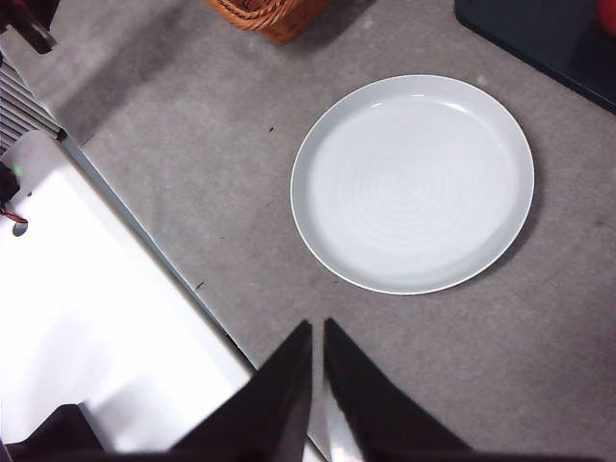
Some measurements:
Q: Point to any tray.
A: x=549, y=39
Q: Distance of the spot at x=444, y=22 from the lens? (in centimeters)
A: Approx. 39.4 cm.
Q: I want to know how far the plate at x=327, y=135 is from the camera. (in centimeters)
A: Approx. 37.9 cm.
